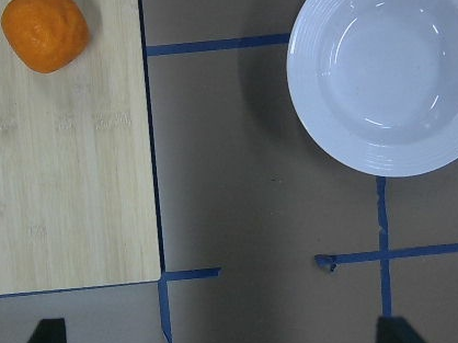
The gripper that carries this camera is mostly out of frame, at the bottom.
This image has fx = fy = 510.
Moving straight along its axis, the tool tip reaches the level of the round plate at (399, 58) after 0.377 m.
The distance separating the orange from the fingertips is 0.339 m.
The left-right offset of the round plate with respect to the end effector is 0.213 m right.
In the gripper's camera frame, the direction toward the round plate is up.
